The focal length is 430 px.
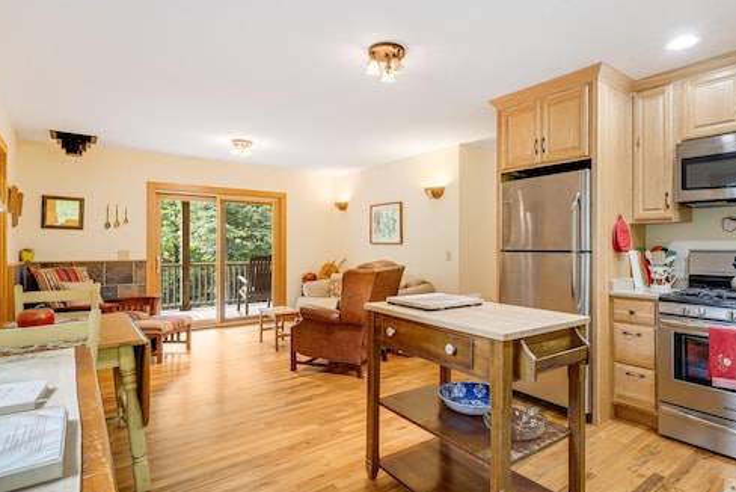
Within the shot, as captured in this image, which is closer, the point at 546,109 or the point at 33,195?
the point at 546,109

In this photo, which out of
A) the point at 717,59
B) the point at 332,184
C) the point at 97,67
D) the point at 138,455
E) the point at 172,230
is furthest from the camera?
the point at 332,184

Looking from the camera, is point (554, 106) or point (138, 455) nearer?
point (138, 455)

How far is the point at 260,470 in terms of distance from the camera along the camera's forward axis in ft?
7.62

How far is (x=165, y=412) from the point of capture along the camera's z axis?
3129 mm

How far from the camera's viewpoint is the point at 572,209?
9.13 feet

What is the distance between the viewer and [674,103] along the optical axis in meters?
2.74

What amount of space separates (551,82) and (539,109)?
0.65ft

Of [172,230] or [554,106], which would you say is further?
[172,230]

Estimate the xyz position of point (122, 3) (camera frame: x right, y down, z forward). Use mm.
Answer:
(-1194, -1190, 2193)

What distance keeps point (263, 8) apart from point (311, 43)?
0.39 m

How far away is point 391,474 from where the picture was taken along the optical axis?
2.05 meters

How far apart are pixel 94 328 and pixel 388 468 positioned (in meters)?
1.44

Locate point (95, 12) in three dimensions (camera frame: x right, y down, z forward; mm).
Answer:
(-1377, -1189, 2287)

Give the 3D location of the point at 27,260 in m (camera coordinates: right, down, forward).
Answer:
(-3.65, 0.16, 4.90)

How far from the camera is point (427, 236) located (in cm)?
522

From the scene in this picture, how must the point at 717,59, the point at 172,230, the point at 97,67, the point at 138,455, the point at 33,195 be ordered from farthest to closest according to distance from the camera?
the point at 172,230
the point at 33,195
the point at 97,67
the point at 717,59
the point at 138,455

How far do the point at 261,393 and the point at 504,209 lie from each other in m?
2.41

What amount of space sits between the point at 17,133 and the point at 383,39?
14.1 ft

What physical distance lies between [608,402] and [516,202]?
1522 mm

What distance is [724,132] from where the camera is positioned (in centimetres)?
252

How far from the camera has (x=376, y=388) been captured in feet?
6.98

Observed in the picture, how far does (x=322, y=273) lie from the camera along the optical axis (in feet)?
22.2
